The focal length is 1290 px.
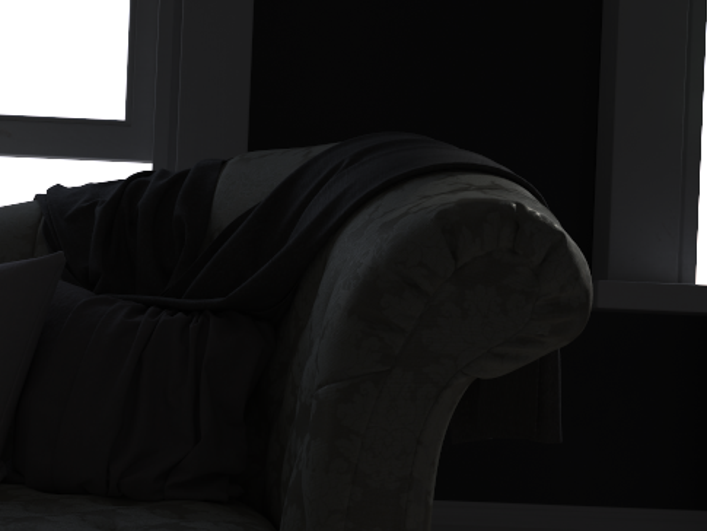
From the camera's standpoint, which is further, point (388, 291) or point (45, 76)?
point (45, 76)

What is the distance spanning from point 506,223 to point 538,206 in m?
0.24

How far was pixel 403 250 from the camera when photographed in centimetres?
177

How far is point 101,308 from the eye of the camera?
7.82 ft

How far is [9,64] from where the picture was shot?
3315 millimetres

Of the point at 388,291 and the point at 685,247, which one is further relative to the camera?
the point at 685,247

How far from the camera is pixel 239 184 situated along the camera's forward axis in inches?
101

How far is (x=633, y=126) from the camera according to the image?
3412 mm

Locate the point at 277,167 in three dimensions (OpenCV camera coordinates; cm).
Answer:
(-15, -19, 254)

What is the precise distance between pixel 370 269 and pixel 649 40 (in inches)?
74.1

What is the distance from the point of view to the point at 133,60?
333cm

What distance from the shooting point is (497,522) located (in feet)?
11.3

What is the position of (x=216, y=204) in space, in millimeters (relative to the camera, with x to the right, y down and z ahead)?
(-274, -121, 2577)

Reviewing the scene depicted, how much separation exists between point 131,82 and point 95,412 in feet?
4.34

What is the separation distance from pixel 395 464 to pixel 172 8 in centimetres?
189

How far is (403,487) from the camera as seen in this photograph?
5.69 feet

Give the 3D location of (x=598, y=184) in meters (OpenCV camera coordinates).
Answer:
(0.64, -0.21, 3.50)

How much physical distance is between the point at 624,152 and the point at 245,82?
0.98 m

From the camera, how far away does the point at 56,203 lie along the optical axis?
2715 mm

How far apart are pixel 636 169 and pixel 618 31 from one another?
14.0 inches
